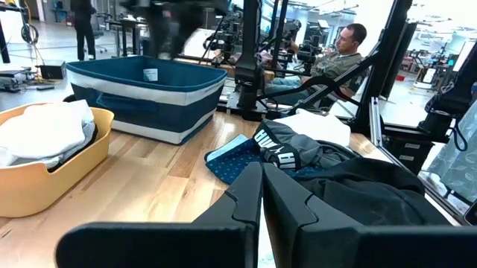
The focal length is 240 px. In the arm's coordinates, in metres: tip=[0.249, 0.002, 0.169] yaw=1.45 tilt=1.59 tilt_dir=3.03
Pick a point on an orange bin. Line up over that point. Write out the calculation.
Orange bin: at (32, 187)
Going straight down, the gripper lands: below the picture
Offset right in the picture ≈ -0.244 m
Offset up in the picture ≈ 0.151 m
Picture right, in the arm's axes = (cos(yaw), sin(yaw)) = (cos(1.45), sin(1.45)) = (0.121, 0.993)
Picture up, in the arm's axes = (-sin(yaw), cos(yaw)) = (-0.993, 0.121)
Move = offset right × picture right + offset up × picture up = -0.244 × (0.121, 0.993) + 0.151 × (-0.993, 0.121) = (-0.179, -0.224) m
New position = tip + move = (0.249, 0.002) + (-0.179, -0.224) = (0.070, -0.222) m
Distance to move = √((-0.179)² + (-0.224)²) = 0.287 m
Lined up already (within 0.02 m)? 0.287 ≥ 0.02, so no
